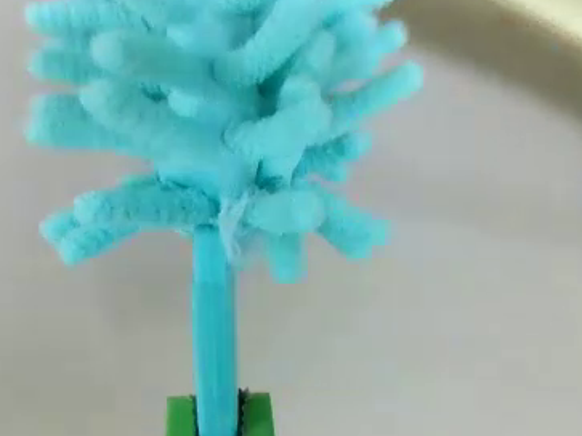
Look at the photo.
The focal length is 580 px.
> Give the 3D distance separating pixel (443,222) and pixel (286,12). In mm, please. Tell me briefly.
Roughly 253 millimeters in a straight line.
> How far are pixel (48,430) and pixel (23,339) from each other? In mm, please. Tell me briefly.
About 65 millimeters.
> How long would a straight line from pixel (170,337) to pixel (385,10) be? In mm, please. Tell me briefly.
Looks like 231 millimeters.
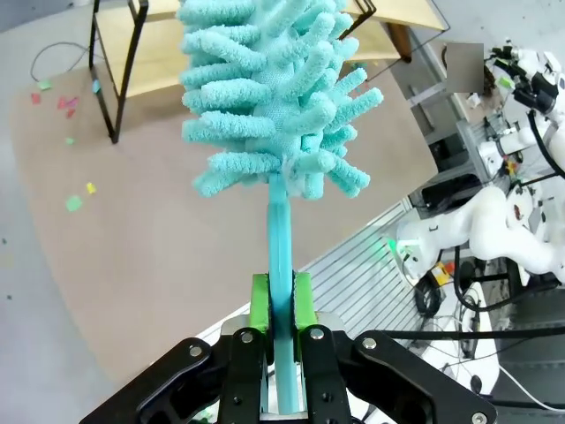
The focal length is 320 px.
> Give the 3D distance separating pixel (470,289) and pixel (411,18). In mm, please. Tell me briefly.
Roughly 1055 millimeters in a straight line.
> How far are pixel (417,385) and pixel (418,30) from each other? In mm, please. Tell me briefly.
About 4047 millimeters.
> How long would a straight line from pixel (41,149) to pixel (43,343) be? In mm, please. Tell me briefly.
Looks like 627 millimeters.
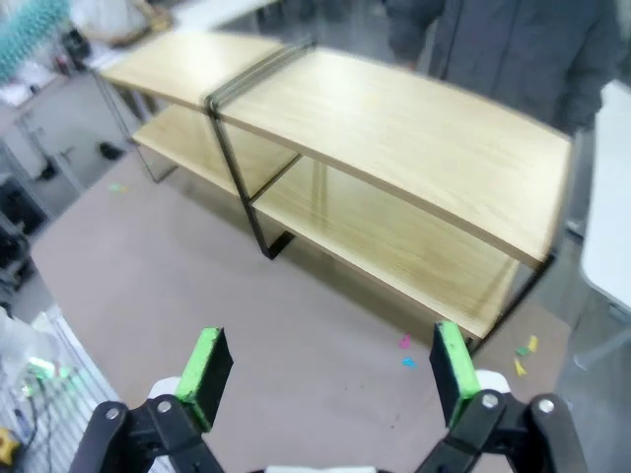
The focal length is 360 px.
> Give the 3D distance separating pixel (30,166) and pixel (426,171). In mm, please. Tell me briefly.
Roughly 3378 millimeters in a straight line.
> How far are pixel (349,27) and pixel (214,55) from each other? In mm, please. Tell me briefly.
About 2856 millimeters.
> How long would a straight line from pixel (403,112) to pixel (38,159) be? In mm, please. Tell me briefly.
Looks like 3298 millimeters.
